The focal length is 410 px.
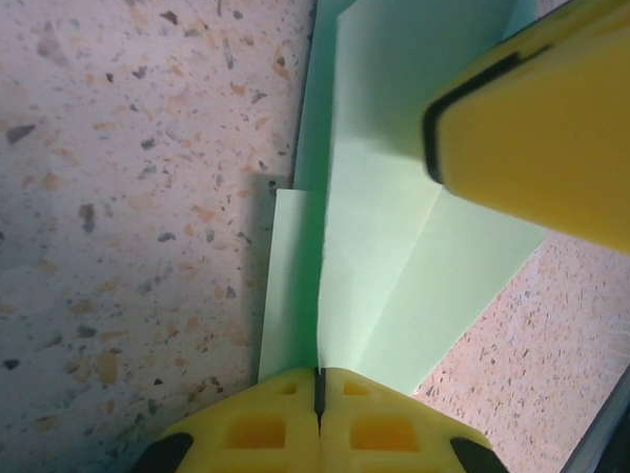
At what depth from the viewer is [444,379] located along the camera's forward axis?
0.458ft

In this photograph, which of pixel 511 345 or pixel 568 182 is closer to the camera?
pixel 568 182

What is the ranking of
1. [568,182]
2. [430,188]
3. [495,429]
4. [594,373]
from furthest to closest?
1. [594,373]
2. [495,429]
3. [430,188]
4. [568,182]

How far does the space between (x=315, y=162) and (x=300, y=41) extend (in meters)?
0.03

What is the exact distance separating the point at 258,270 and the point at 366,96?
0.05 meters

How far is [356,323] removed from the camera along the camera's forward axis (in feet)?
0.34

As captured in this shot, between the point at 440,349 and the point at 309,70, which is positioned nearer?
the point at 309,70

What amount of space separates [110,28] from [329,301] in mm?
68

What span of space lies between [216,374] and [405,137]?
2.74 inches

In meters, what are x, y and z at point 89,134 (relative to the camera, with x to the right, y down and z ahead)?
(-0.034, -0.016, 0.062)

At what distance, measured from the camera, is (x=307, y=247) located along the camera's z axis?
92mm

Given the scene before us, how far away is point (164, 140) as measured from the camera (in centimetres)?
7.0

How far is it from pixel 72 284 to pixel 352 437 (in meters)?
0.05

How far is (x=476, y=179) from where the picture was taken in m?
0.07

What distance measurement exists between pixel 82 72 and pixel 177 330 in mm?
45

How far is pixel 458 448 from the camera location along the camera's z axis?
0.06 metres

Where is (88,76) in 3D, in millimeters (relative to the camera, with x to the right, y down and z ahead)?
(-34, -24, 61)

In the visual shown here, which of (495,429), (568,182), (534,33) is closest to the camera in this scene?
(568,182)

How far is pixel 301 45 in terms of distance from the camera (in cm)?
8.7

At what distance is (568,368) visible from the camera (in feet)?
0.77

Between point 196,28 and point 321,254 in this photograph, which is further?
point 321,254

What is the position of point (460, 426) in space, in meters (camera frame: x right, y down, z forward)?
(0.023, 0.031, 0.065)

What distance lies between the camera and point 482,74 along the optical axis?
78mm
